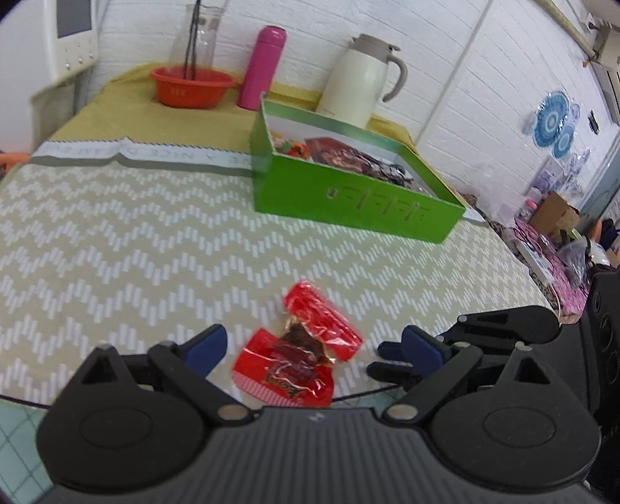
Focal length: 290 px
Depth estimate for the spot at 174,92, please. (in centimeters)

40.7 centimeters

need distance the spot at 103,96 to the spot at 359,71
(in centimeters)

54.9 centimeters

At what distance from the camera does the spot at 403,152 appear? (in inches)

19.6 inches

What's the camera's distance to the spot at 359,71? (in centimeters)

53.9 centimeters

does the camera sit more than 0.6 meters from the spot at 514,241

yes

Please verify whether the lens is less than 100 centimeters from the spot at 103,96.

yes

